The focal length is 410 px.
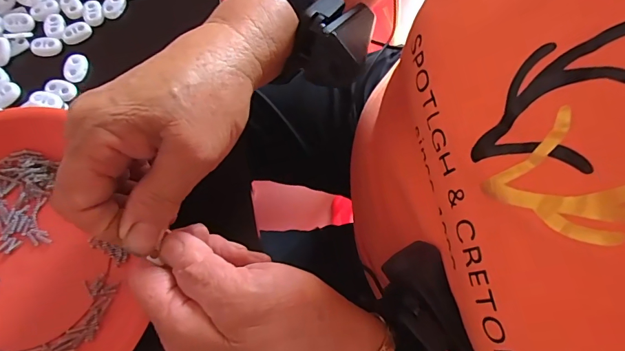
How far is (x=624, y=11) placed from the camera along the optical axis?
14.4 centimetres

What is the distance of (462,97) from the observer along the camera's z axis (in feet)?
0.64

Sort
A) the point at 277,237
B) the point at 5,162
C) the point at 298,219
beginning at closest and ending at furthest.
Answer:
the point at 5,162 < the point at 277,237 < the point at 298,219

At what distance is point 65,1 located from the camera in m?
0.33

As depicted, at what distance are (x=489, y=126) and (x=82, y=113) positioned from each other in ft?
0.59

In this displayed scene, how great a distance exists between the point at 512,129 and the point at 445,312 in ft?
0.34

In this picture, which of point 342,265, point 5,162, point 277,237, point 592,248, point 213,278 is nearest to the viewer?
point 592,248

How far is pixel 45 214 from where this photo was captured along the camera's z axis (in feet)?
0.90

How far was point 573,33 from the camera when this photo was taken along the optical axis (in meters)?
0.16

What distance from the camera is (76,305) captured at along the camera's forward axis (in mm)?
259

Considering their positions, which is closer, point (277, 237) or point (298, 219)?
point (277, 237)

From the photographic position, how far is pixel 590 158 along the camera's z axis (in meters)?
0.15

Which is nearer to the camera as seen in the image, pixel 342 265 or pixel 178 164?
pixel 178 164

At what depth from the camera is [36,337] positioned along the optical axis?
0.25 metres

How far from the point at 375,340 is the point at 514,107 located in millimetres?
131

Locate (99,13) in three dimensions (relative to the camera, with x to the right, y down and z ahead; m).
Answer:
(-0.169, -0.129, 0.326)

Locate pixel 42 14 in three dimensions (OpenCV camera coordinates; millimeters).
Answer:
(-214, -128, 326)

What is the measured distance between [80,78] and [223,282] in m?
0.22

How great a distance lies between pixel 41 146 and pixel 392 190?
0.25 metres

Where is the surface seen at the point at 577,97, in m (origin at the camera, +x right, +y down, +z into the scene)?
(0.102, -0.030, 0.157)

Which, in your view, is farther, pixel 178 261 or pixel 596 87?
pixel 178 261

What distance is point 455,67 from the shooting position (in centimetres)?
20.0

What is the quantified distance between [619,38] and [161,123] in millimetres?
184
